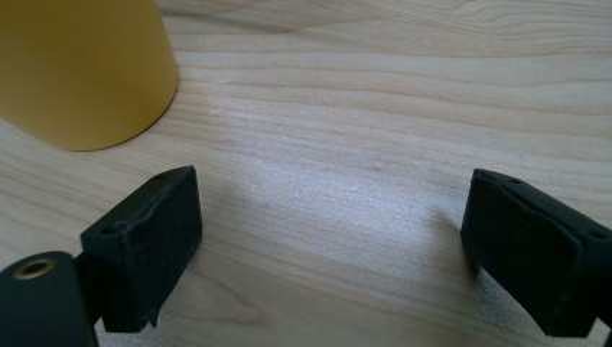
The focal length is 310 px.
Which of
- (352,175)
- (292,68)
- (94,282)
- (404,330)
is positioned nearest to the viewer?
(94,282)

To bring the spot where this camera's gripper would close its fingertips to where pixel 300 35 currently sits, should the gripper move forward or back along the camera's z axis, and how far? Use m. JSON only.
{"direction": "forward", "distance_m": 0.027}

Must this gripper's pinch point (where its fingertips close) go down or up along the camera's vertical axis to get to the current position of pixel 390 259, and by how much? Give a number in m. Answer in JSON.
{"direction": "down", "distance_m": 0.020}

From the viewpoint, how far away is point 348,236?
0.099 metres

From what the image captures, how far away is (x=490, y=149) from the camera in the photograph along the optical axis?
0.372ft

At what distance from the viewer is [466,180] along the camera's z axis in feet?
0.354

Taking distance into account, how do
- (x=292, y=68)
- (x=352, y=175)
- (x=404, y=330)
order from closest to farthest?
(x=404, y=330) → (x=352, y=175) → (x=292, y=68)

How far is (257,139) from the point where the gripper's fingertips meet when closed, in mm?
33

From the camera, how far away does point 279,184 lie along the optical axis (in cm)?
10.7

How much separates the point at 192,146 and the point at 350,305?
7.6cm

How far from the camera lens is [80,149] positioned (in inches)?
4.35

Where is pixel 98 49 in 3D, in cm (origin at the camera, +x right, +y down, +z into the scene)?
(-5.7, -3.4, 8.5)

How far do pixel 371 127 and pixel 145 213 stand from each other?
82mm

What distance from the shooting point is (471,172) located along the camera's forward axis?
0.109 meters

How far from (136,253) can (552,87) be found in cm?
15.7

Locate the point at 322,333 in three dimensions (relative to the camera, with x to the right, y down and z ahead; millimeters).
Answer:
(5, 44, 87)

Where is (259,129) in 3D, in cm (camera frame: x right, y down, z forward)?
(-1.7, -1.6, 11.7)

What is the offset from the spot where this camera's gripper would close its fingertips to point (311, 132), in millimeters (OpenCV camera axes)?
(-7, -22, 4)

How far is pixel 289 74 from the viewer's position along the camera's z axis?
12.9cm

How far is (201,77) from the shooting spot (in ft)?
0.421

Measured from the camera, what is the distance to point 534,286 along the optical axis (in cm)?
6.6

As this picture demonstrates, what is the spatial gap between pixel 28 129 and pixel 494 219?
0.139m

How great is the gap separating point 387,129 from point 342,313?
66 mm

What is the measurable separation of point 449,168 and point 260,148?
0.067 meters

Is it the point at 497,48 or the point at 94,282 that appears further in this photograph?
the point at 497,48

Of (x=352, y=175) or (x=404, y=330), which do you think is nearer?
(x=404, y=330)

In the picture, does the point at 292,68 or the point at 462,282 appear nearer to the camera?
the point at 462,282
